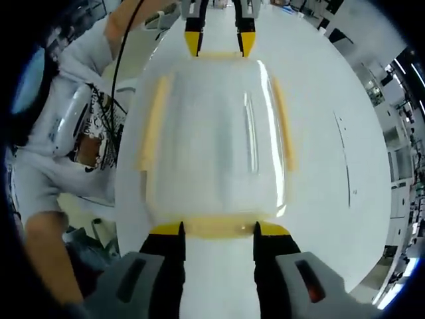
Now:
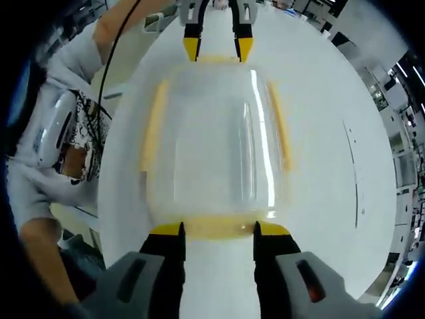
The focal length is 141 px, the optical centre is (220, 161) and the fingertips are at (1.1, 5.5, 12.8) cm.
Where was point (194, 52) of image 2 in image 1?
[195, 46]
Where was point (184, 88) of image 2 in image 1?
[186, 83]
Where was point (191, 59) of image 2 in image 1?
[192, 54]
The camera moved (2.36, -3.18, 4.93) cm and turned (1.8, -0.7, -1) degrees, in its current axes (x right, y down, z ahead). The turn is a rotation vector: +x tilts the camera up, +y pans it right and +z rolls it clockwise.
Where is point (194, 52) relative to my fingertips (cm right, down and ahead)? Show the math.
Same point in image 1: (195, 46)
Lens distortion: too large to triangulate
Depth by eye ≈ 14.9 cm
Right of the camera ≈ -3.6 cm
Down from the camera ≈ -15.2 cm
From the fingertips = (right, down, depth) − fingertips = (-3.6, -15.2, 14.9) − (1.1, 5.5, 12.8) = (-4.7, -20.7, 2.1) cm
If I closed now, would that point be between the fingertips? no
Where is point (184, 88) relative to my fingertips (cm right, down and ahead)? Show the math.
Same point in image 1: (186, 83)
Lens distortion: too large to triangulate
Depth by eye ≈ 23.8 cm
Right of the camera ≈ -6.9 cm
Down from the camera ≈ -14.2 cm
From the fingertips = (right, down, depth) − fingertips = (-6.9, -14.2, 23.8) − (1.1, 5.5, 12.8) = (-8.0, -19.7, 11.0) cm
If I closed now, would that point be between the fingertips? no
